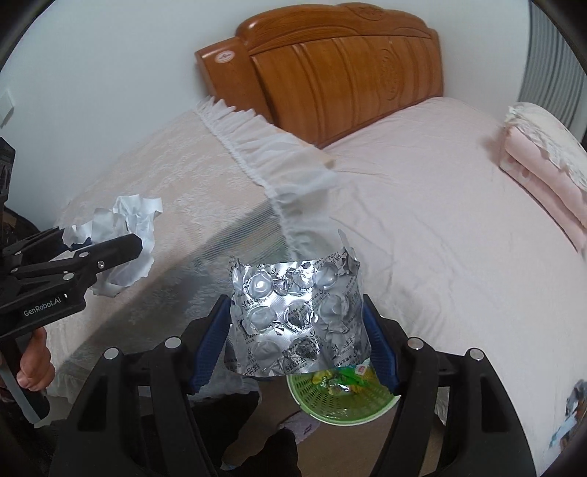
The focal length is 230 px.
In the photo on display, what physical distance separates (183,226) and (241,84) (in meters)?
0.511

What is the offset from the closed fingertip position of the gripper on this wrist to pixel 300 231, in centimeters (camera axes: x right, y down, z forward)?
(1.0, -5.2, 20.4)

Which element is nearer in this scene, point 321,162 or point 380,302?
point 321,162

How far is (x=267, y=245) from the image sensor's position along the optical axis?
32.8 centimetres

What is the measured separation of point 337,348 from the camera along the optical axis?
9.3 cm

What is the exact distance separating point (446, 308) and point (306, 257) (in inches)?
15.47

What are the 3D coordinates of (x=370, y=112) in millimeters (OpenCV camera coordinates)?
(343, -572, 840)

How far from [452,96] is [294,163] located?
1.622 meters

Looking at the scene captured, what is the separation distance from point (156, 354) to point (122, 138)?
770 mm

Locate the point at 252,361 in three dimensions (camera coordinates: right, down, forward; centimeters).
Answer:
(-1.9, 5.6, 9.4)

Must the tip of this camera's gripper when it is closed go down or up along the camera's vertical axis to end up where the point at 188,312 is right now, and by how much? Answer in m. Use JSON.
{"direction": "down", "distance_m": 0.079}

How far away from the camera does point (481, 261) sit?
1.600 ft

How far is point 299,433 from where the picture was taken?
0.684 m

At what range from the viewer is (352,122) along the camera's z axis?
32.58 inches

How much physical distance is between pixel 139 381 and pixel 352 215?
0.641m

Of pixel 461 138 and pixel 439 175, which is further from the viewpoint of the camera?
pixel 461 138

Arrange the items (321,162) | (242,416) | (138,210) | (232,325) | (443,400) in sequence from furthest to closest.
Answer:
(242,416) > (443,400) > (321,162) > (138,210) > (232,325)

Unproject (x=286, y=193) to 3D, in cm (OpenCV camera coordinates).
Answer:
(-0.9, -6.3, 28.9)

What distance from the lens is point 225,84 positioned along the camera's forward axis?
52.1 cm

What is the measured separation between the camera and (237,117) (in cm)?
44.5

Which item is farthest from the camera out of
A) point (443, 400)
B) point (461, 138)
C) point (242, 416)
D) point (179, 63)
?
point (461, 138)

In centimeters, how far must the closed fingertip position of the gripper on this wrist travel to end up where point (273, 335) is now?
3.3

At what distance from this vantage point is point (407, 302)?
19.28 inches

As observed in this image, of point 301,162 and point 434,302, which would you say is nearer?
point 301,162

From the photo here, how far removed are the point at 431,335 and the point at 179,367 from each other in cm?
54.8

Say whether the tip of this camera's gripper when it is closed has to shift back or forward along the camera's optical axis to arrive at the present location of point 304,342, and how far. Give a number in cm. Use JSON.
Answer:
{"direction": "back", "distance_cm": 3.3}

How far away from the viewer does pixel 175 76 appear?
0.495 m
